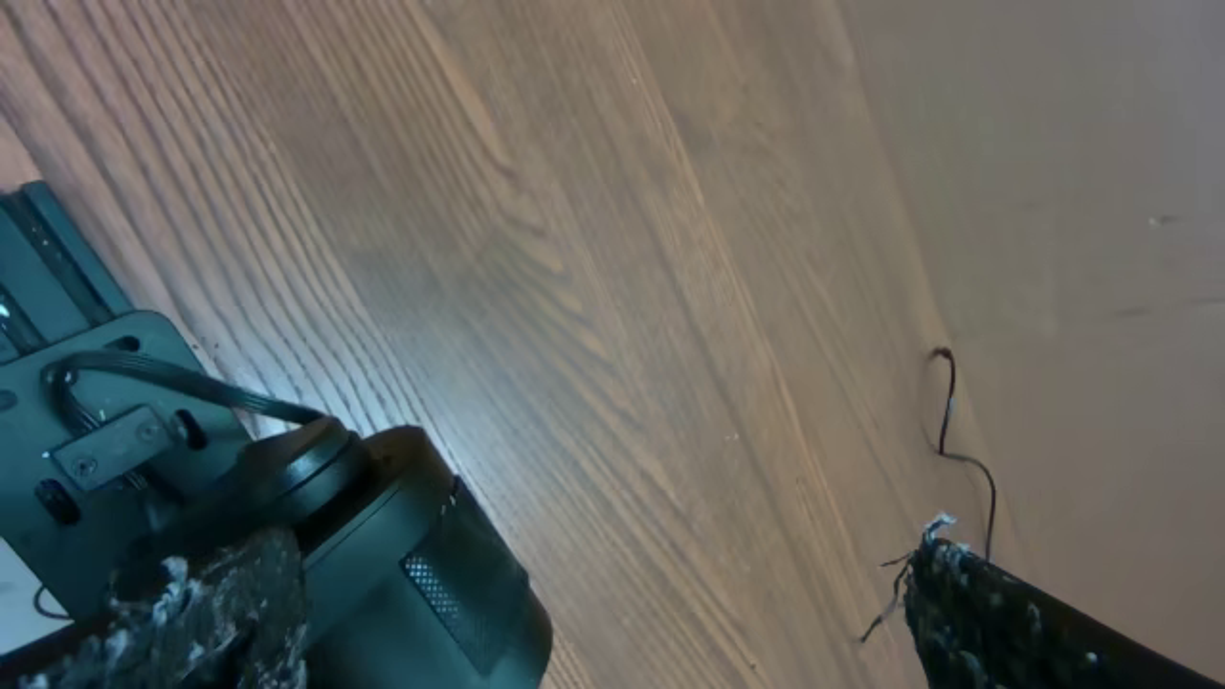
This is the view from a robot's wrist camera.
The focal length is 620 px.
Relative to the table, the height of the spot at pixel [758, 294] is 0 mm.
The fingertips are 224 mm off the table.
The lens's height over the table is 298 mm.
